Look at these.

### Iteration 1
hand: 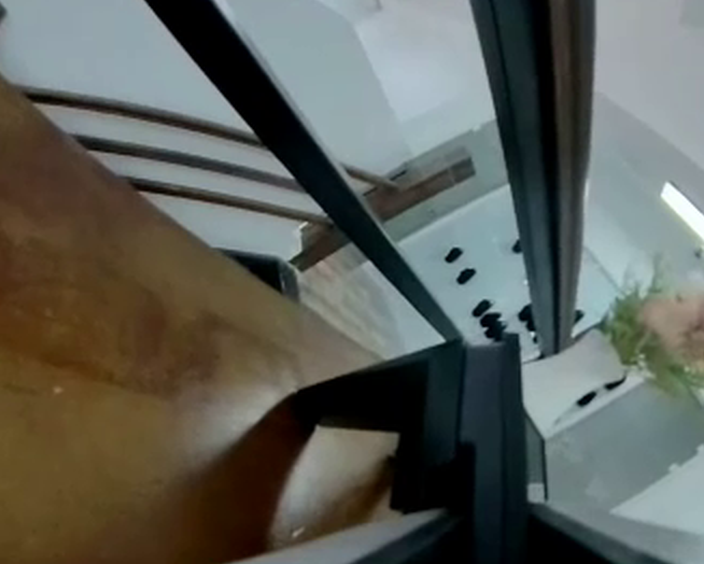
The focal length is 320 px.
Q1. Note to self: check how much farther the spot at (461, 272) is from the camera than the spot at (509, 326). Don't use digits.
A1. fifty-four centimetres


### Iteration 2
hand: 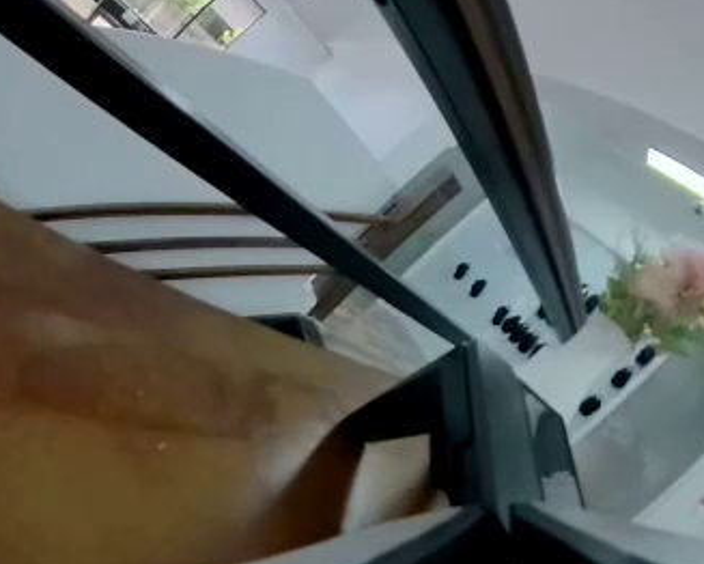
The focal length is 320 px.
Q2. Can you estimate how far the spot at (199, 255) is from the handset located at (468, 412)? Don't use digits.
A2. one hundred eighty-eight centimetres

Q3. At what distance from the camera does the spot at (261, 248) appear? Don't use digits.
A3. one hundred ninety-four centimetres

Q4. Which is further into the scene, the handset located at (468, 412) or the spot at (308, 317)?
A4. the spot at (308, 317)

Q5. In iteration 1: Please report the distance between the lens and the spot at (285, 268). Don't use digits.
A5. two hundred fifteen centimetres

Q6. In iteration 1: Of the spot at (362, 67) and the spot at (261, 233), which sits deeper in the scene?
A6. the spot at (261, 233)

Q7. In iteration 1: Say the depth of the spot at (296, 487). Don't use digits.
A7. fourteen centimetres

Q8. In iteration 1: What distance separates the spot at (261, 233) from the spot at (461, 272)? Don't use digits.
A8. two hundred forty-six centimetres

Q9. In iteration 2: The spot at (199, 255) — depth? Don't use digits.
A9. one hundred seventy-nine centimetres

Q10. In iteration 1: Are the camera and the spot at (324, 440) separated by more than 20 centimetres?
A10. no

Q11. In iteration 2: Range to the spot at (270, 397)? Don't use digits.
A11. eighteen centimetres

